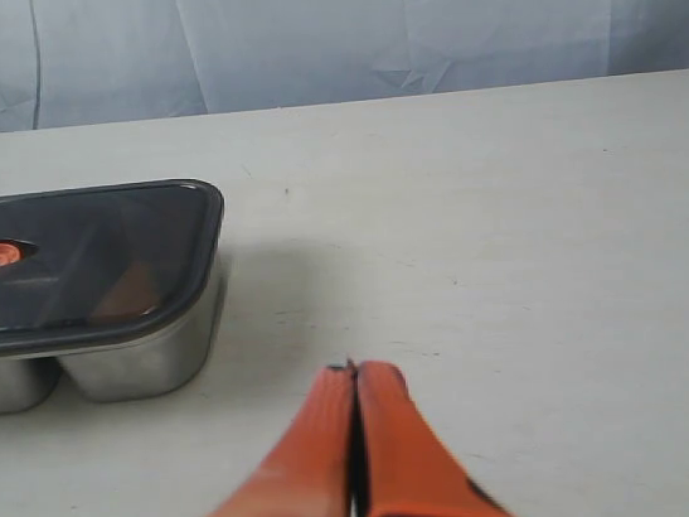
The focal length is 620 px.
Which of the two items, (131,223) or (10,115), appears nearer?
(131,223)

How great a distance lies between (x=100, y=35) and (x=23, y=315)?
1.622 ft

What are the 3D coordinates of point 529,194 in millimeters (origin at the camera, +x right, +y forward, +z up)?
(145, 482, 50)

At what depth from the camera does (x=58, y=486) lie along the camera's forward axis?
1.042 ft

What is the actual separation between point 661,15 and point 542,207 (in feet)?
1.25

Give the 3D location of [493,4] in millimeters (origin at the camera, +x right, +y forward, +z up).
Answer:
(165, 684, 282)

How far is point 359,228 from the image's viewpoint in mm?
470

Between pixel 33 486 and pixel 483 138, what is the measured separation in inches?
17.18

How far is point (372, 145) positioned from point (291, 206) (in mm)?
117

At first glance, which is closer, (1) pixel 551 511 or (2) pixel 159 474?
(1) pixel 551 511

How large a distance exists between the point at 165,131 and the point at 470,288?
0.39 meters

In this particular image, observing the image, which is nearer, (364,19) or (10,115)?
(364,19)

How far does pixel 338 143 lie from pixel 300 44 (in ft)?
0.62

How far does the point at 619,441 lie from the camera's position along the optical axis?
30.3 centimetres

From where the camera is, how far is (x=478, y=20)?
2.280 feet

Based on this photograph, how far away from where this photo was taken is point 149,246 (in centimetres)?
36.4

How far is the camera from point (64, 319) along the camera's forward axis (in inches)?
12.41

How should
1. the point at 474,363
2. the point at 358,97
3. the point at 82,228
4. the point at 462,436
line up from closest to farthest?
the point at 462,436, the point at 474,363, the point at 82,228, the point at 358,97

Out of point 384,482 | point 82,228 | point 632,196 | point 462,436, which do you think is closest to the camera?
point 384,482

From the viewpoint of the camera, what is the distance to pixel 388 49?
2.351 ft

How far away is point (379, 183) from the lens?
52.0 centimetres

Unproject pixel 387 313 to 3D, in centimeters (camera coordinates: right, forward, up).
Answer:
(2.7, 39.2, -3.5)

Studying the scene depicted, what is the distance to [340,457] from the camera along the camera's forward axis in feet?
0.28
